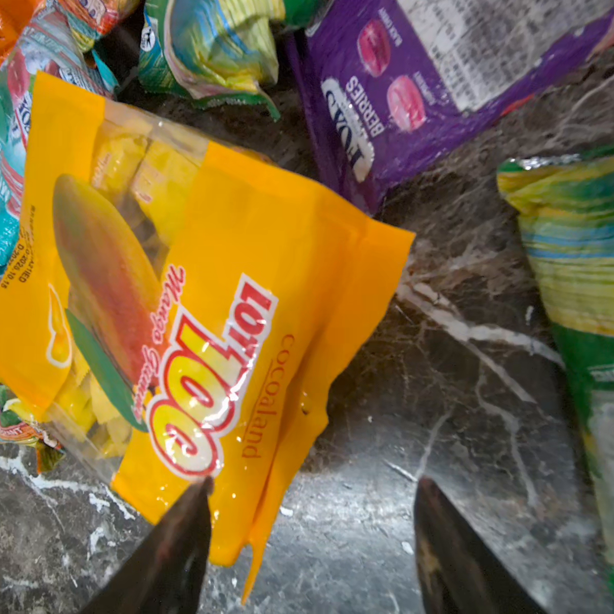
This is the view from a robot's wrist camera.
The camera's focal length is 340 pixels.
Question: Which direction, right or left, gets the big yellow packet at (194, 295) over to the purple packet at (409, 71)?
Answer: right

Question: Which side of the image would the purple packet at (409, 71) move toward on its way to the green packet at (207, 58), the left or the right?
Answer: left

Question: As seen in the frame, should the big yellow packet at (194, 295) be carried up or down to reach the purple packet at (409, 71)?
Answer: up

Question: In the camera frame, which vertical direction should the end effector take to reach the green packet at (207, 58): down or up?
Answer: up

Question: gripper goes 40 mm forward, fingertips past the purple packet at (409, 71)? (Y/N)
Answer: N

Question: Looking at this image, if the gripper moves 80 mm forward, will the fingertips travel beyond the big yellow packet at (194, 295)? (Y/N)
Answer: Y

